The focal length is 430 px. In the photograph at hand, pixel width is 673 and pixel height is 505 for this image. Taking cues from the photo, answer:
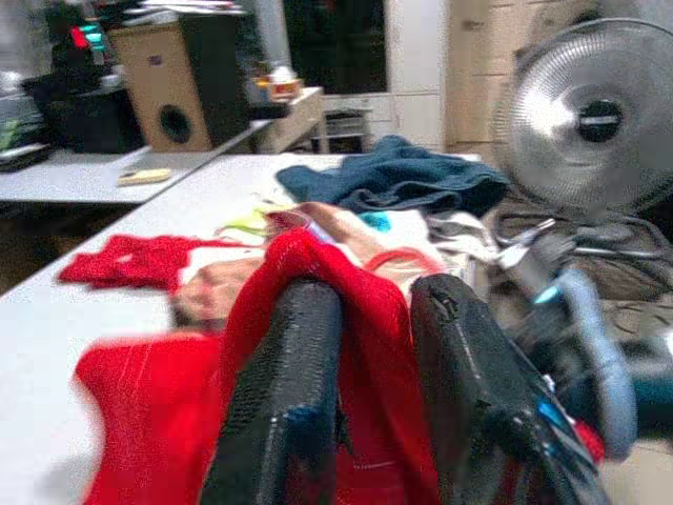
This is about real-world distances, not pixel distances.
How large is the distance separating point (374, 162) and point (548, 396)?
619 mm

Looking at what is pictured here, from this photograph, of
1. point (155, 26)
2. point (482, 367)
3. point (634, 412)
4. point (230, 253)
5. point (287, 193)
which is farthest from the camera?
point (155, 26)

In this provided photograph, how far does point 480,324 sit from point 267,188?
779mm

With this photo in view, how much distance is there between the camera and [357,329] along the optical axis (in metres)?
0.096

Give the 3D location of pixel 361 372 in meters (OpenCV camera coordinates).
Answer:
(0.005, 0.029, 0.102)

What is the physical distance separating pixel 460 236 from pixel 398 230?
0.159m

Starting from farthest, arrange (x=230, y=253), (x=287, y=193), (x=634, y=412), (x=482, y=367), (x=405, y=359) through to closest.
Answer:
(x=287, y=193) → (x=230, y=253) → (x=634, y=412) → (x=405, y=359) → (x=482, y=367)

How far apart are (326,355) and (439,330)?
0.019 m

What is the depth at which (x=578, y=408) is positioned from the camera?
0.197m

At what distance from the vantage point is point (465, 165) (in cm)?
65.9

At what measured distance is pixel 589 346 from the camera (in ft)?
0.654

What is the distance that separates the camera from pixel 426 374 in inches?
3.05

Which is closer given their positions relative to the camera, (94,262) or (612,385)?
(612,385)

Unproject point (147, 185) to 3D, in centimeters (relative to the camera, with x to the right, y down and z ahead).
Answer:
(-46.4, -16.1, 102.0)

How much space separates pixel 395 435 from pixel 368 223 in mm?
489

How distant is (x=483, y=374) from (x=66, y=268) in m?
0.808

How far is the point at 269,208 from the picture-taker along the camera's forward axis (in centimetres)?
77.7

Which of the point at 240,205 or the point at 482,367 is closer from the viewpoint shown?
the point at 482,367

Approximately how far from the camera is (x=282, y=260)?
9.3 centimetres

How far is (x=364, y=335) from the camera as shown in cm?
9.6

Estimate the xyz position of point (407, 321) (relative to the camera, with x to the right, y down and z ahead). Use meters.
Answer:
(0.014, 0.015, 0.094)

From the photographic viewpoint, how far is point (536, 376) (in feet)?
0.211

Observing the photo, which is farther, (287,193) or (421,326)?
(287,193)
